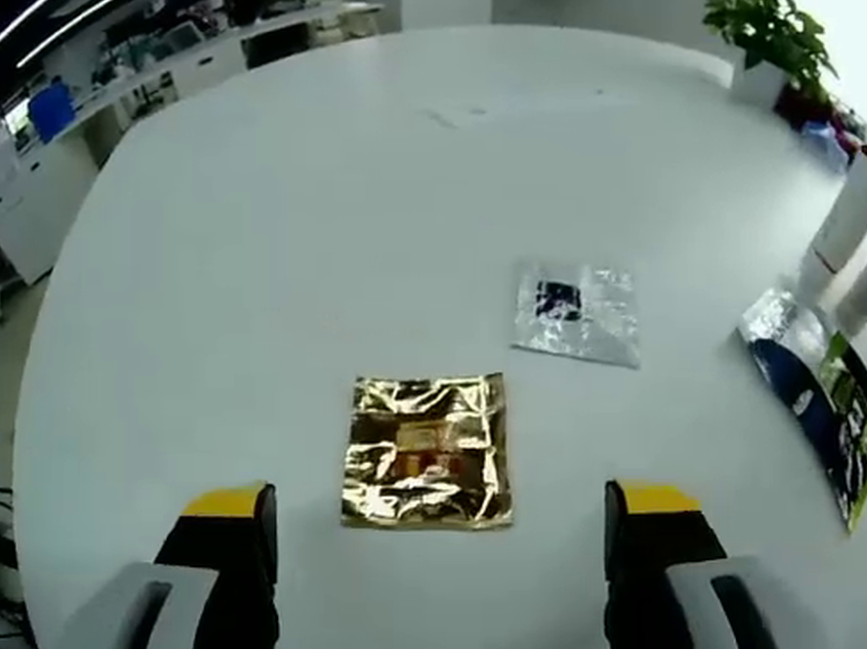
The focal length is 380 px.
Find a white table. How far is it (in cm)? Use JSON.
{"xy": [270, 210], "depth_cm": 24.1}
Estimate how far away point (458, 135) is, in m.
0.291
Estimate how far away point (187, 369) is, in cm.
16.5
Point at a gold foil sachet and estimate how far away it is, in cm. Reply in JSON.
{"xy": [428, 449], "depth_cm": 14.1}
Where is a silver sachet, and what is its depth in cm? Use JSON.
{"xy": [580, 312], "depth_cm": 17.6}
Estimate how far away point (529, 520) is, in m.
0.122
